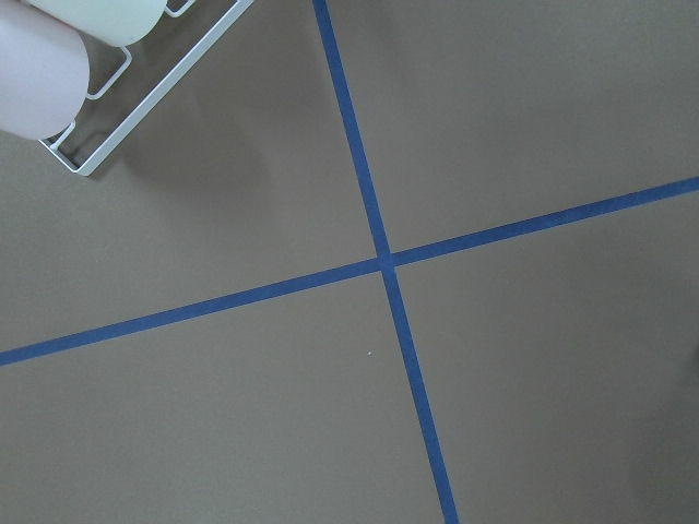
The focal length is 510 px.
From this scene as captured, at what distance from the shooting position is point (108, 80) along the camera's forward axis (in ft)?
1.26

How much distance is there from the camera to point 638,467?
1.190ft

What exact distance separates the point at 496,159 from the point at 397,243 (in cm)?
9.5

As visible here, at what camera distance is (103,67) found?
1.275 feet

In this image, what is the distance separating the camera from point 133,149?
1.279 feet

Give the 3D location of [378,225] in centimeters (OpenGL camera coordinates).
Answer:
(2.1, 2.9, -37.7)

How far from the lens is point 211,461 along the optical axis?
38.1 cm

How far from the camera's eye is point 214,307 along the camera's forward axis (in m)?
0.38

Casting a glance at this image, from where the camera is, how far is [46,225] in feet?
1.29

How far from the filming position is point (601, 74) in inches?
14.57

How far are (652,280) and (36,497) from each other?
1.605 ft

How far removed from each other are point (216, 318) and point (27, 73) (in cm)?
19.6

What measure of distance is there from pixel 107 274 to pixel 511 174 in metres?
0.31

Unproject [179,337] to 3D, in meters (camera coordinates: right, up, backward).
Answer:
(-0.129, -0.055, -0.384)

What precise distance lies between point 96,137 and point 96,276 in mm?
108

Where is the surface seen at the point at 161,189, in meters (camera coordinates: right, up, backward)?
(-0.144, 0.058, -0.388)

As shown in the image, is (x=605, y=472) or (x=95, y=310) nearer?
(x=605, y=472)

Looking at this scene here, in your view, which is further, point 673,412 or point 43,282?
point 43,282

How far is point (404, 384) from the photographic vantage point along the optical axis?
0.37 metres

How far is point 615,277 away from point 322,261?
8.37 inches

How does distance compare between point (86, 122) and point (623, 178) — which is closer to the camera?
point (623, 178)
